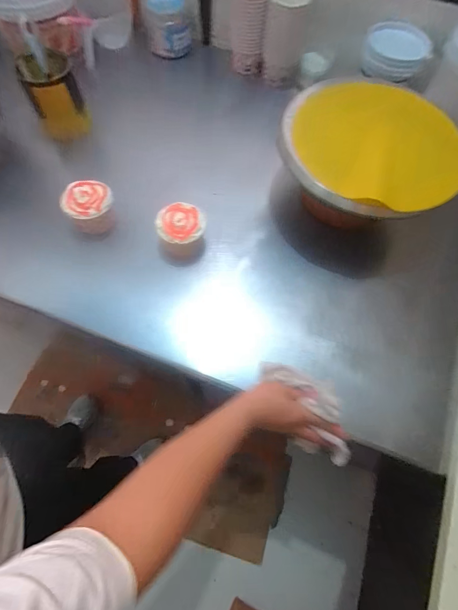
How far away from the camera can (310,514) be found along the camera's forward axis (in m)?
1.161

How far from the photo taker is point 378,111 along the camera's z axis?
475 mm

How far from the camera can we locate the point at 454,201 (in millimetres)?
651

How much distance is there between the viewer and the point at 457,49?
541mm

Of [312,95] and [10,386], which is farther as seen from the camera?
[10,386]

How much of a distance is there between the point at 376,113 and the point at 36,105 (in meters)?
0.592

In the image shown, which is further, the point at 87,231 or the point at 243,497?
the point at 243,497

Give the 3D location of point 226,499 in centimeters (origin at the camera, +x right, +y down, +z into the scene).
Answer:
(-1.0, 69.2, 106.1)

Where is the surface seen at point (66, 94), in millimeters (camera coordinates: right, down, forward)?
(-282, -367, 518)

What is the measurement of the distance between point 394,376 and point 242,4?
0.782 m

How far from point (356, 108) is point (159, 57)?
0.515 metres

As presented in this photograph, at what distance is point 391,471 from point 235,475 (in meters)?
0.577

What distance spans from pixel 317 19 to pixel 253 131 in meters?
0.231

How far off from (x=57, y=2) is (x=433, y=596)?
1.171 meters

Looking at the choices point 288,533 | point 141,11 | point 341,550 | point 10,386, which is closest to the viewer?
point 141,11

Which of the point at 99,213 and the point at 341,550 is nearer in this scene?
the point at 99,213

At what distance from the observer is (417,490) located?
40.68 inches

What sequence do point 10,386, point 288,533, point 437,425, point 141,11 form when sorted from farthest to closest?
point 10,386 → point 288,533 → point 141,11 → point 437,425

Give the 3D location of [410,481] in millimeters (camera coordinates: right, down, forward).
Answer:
(645, 626, 1060)

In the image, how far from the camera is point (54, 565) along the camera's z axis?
0.200 meters

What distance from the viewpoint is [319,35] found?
2.026 feet

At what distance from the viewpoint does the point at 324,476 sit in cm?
121.7

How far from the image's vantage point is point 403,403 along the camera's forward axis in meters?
0.450
